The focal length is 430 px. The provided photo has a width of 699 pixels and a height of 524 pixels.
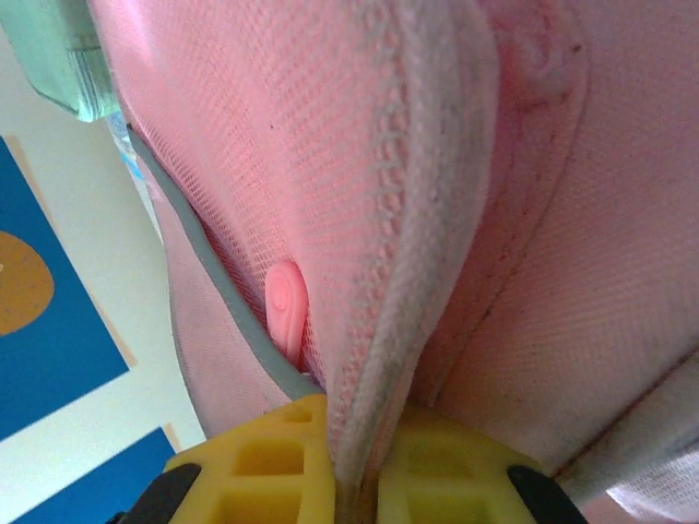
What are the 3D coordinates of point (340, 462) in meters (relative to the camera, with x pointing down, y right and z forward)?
(0.031, -0.001, 0.066)

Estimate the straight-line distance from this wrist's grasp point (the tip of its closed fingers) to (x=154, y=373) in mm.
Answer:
784

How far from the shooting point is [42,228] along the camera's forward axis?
2.153 ft

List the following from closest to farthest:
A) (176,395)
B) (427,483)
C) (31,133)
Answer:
(427,483) < (31,133) < (176,395)

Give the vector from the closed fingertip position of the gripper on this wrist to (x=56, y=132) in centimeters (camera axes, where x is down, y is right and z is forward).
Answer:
(-23.3, -45.0, 56.0)

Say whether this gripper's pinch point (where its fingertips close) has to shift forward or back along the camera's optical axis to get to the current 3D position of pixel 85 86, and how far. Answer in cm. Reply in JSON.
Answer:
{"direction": "forward", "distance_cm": 20.9}

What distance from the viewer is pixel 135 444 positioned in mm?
760

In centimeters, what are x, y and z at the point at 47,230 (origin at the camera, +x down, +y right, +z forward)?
(-4.8, -46.6, 66.0)

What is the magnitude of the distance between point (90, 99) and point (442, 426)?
13.57 inches

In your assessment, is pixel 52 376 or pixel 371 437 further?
pixel 52 376

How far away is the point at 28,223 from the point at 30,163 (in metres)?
0.090

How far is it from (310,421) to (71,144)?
2.491ft

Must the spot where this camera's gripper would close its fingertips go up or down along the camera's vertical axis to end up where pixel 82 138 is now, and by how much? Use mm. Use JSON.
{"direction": "up", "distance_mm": 230}

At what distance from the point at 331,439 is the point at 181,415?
0.846 m

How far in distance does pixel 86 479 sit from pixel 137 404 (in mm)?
132

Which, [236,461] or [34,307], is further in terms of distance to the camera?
[34,307]

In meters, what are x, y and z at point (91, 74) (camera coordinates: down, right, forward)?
(-0.132, -0.180, 0.299)

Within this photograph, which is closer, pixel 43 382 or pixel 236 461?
pixel 236 461

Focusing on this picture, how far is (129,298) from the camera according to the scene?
2.417ft

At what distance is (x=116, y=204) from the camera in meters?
0.711

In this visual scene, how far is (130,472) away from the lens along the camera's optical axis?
2.443 feet

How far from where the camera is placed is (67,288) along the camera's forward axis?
2.237ft

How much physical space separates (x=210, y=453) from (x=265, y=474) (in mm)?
10

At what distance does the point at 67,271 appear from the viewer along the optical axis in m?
0.680

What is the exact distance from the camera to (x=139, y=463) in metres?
0.757

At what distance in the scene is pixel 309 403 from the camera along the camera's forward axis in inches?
3.35

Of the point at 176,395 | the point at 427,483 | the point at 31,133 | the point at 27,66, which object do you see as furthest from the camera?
the point at 176,395
